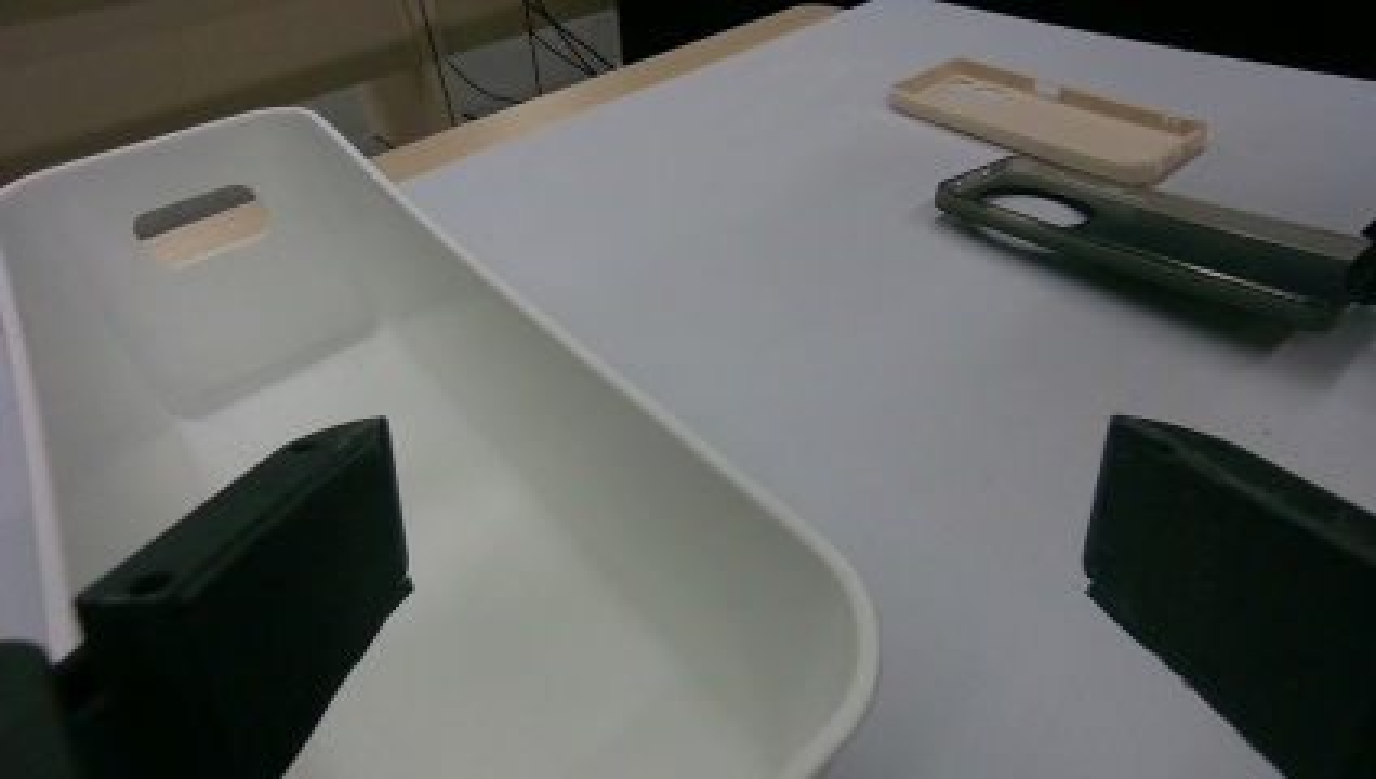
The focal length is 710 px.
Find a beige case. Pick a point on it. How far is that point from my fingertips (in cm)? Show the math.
Where the fingertips would meet: pixel (747, 436), depth ≈ 11.4 cm
Beige case: pixel (1124, 141), depth ≈ 39.5 cm
Ahead = object depth - fingertip depth = 39.5 - 11.4 = 28.1 cm
Right of the fingertips ≈ 23.7 cm
Down from the fingertips ≈ -14.8 cm
Straight-line distance = √(ahead² + right² + down²) = √(28.1² + 23.7² + (-14.8)²) = 39.6 cm
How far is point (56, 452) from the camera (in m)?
0.143
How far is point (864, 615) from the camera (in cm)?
10.4
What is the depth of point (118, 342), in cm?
24.5
